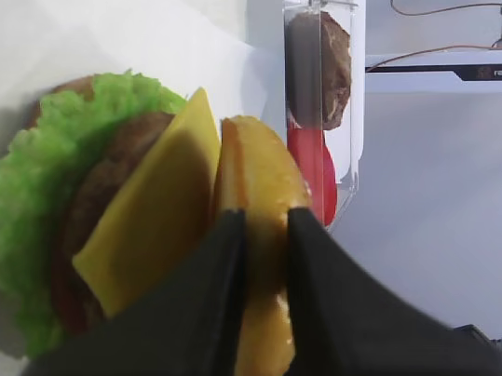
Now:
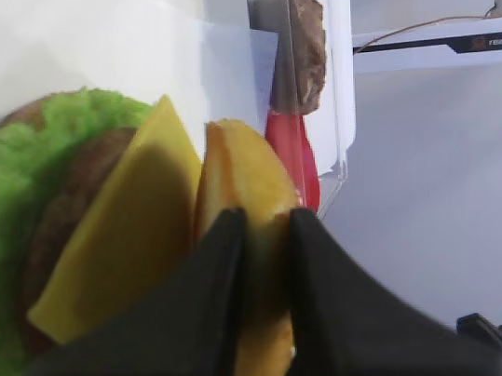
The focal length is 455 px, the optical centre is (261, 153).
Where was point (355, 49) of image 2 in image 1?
[366, 69]
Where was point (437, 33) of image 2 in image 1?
[444, 60]
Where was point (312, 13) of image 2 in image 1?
[341, 42]
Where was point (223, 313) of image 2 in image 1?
on the gripper
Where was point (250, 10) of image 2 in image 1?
[285, 34]
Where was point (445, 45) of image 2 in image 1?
[452, 71]
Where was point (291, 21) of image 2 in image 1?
[322, 47]
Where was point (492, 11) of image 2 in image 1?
[498, 43]
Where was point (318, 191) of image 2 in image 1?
[335, 200]
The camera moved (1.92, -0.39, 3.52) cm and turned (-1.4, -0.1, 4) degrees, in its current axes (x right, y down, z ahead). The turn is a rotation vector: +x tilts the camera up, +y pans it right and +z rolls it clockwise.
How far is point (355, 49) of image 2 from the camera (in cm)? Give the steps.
Same point in image 1: (366, 69)
Lens distortion: small
Corrected for the turn = (366, 69) rotated by (1.4, 0.1, -4) degrees = (361, 50)
Parallax in x = 361 - 355 = 6 px, too small to triangulate
Depth by eye: about 118.4 cm
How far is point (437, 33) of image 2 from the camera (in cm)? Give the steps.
Same point in image 1: (444, 60)
Lens distortion: small
Corrected for the turn = (444, 60) rotated by (1.4, 0.1, -4) degrees = (439, 36)
Parallax in y = 36 - 33 = 3 px, too small to triangulate
Depth by eye: about 110.6 cm
